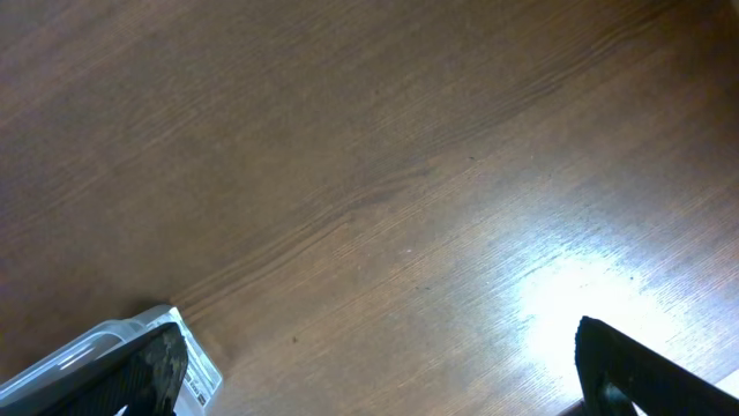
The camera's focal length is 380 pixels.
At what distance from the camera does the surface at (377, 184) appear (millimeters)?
around 397 mm
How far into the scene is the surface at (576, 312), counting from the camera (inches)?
around 16.3 in
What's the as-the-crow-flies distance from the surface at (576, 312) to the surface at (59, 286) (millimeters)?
around 555 mm
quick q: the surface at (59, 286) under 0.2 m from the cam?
no
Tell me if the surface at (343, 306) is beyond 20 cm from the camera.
yes
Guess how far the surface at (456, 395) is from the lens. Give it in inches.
around 16.2 in
